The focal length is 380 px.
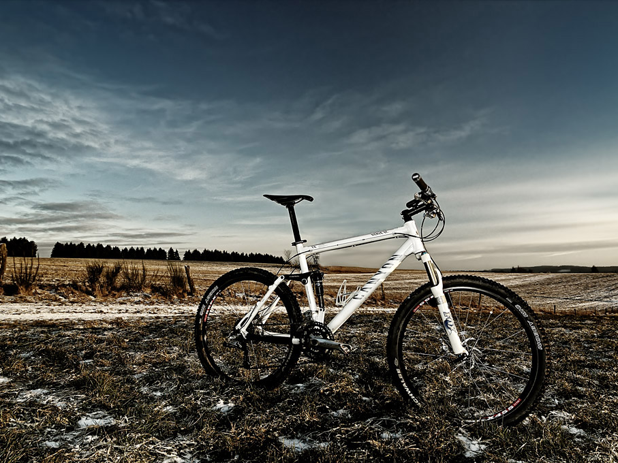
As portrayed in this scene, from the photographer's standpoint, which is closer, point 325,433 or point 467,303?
point 325,433

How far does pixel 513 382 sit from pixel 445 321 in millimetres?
1271

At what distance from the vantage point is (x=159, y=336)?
20.3 ft

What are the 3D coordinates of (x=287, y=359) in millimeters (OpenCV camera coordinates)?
(-217, 1308, 3867)

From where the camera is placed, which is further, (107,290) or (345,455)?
(107,290)

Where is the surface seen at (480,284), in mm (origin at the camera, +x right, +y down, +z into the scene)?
(1494, 468, 3266)

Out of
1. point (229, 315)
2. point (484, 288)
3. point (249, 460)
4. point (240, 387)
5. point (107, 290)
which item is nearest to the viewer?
point (249, 460)

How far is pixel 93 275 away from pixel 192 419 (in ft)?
42.4

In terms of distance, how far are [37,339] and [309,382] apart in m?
4.64

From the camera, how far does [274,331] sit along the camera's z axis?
4.27 meters

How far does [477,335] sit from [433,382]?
72 cm

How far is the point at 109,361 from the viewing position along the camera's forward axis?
4.77 metres

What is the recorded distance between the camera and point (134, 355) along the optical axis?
5030mm

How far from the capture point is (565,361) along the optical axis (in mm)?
4512

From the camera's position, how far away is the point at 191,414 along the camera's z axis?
10.7 feet

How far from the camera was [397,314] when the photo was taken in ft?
11.1

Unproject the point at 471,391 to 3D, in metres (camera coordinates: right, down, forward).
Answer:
(1.56, 1.54, 3.61)

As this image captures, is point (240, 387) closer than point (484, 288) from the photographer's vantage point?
No

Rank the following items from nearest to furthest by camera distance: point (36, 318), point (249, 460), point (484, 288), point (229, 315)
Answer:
1. point (249, 460)
2. point (484, 288)
3. point (229, 315)
4. point (36, 318)

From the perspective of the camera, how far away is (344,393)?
11.7ft

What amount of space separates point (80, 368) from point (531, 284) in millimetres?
42305

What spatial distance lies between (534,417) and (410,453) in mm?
1259

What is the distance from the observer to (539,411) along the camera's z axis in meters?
3.22
